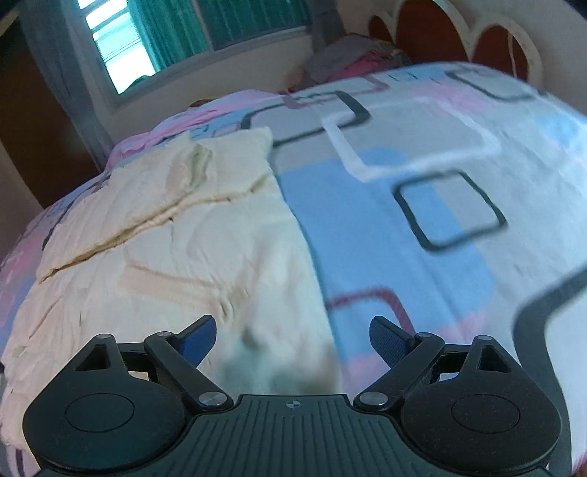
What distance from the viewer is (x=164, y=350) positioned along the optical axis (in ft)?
0.26

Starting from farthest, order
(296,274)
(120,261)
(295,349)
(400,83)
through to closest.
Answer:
1. (400,83)
2. (120,261)
3. (296,274)
4. (295,349)

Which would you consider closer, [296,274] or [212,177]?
[296,274]

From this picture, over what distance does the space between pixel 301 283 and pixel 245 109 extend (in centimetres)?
62.2

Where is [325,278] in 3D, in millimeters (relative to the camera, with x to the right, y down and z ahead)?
(26, 22, 234)

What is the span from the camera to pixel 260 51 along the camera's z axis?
5.189 ft

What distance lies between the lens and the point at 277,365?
164mm

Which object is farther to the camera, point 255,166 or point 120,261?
point 255,166

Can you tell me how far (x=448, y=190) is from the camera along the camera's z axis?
0.27 m

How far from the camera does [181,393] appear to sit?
6.1 cm

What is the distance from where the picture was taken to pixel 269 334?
179 mm

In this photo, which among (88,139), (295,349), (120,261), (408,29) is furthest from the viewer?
(88,139)

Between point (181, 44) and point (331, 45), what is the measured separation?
3.562 ft

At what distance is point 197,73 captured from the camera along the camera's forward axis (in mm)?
1588

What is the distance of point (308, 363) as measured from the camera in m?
0.16

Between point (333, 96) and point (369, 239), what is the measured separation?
470 mm

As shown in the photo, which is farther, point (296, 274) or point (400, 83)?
point (400, 83)

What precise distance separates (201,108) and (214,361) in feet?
3.16

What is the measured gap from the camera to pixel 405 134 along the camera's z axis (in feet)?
1.21

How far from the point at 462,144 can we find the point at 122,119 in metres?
2.23

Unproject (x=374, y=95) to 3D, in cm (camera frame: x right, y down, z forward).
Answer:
(17.6, -35.0, 51.9)

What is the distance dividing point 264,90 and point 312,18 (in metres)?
0.68

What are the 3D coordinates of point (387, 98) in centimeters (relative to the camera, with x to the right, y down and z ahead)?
(19.5, -32.7, 49.3)
